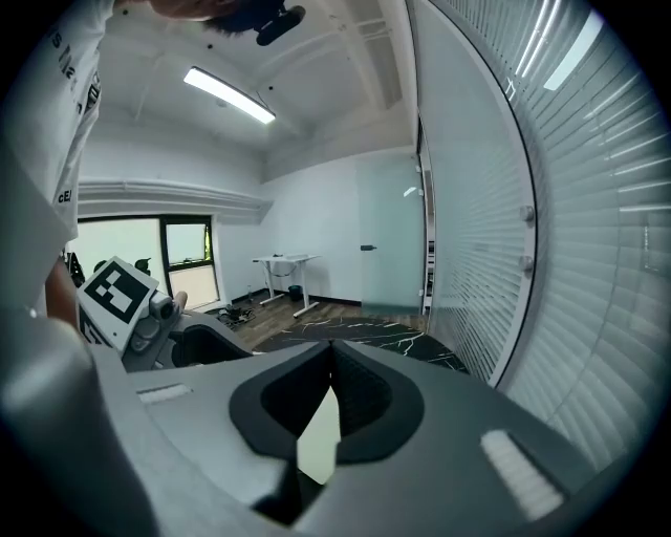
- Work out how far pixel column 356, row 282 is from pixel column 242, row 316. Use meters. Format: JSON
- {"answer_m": 1.928}
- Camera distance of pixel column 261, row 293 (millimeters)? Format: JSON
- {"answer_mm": 3565}
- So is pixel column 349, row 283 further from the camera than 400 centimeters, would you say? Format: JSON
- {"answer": false}
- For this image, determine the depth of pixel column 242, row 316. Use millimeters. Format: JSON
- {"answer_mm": 2299}
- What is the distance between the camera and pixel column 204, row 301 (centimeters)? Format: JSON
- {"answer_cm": 263.0}
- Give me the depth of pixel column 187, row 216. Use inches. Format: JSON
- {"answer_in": 87.8}
